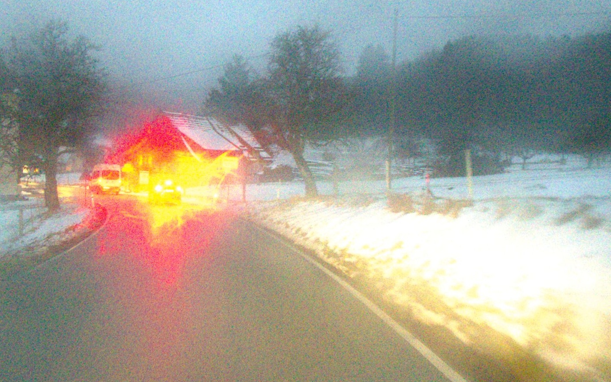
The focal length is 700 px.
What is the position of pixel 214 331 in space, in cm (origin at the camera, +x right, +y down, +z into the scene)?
(-97, 142, 739)

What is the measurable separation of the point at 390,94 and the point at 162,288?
29953 mm

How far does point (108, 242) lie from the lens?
63.6ft

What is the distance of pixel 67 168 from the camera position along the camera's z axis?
1693 inches

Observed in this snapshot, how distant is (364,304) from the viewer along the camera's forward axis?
909 centimetres

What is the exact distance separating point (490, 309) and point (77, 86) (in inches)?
1573

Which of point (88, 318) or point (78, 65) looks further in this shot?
point (78, 65)

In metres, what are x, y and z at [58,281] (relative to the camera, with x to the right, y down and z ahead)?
(-4.00, 1.39, 11.23)

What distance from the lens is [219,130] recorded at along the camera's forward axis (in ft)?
133

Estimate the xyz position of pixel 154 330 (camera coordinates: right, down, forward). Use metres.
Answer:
(-1.61, 1.42, 7.43)

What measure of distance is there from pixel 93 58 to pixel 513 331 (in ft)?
137

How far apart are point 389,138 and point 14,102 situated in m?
29.8

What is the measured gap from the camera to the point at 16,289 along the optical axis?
10671 mm

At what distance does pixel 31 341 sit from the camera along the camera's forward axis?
6.98 meters

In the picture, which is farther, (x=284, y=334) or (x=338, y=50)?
(x=338, y=50)

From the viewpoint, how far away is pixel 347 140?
31641mm

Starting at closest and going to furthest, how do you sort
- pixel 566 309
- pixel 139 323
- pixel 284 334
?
pixel 566 309, pixel 284 334, pixel 139 323

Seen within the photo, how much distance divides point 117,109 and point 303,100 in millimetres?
20855

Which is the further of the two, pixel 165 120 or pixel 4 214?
pixel 165 120

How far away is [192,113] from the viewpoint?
4011 cm

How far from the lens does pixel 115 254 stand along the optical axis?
15569 mm

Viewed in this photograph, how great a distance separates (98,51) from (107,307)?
116ft

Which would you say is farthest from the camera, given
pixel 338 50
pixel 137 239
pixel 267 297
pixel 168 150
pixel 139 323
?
pixel 168 150
